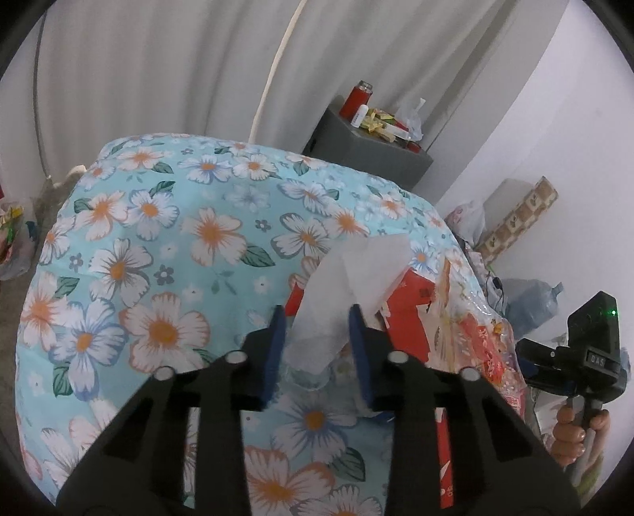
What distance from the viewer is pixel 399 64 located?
2.936ft

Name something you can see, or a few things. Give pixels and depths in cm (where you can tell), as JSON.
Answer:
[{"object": "crumpled white tissue", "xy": [348, 278], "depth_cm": 15.4}, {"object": "red jar", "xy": [359, 97], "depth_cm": 85.3}, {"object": "floral blue cloth", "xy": [158, 246], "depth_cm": 17.5}, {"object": "grey cabinet", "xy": [368, 147], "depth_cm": 87.3}, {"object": "patterned box", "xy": [519, 222], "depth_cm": 108.6}, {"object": "water jug", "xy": [531, 302]}]

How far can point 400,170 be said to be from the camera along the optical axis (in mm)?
1061

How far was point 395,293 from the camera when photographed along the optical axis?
6.20 inches

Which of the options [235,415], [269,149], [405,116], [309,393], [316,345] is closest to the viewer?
[235,415]

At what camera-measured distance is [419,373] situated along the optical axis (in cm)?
6.7

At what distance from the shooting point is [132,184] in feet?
0.651

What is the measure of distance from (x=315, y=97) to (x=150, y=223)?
909 mm

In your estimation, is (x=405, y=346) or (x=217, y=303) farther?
(x=217, y=303)

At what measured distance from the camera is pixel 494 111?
32.94 inches

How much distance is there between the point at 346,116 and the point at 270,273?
0.929m

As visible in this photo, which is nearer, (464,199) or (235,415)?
(235,415)

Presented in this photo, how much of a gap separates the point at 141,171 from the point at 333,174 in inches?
10.66

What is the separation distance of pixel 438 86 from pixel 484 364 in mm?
1473

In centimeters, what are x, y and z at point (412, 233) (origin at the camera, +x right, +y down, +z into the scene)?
(13.8, -2.9, 33.9)

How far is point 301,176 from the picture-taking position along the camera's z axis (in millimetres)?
323

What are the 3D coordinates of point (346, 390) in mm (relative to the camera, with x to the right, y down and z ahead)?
(21, 105, 167)

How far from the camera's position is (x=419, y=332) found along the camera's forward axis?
14.3cm
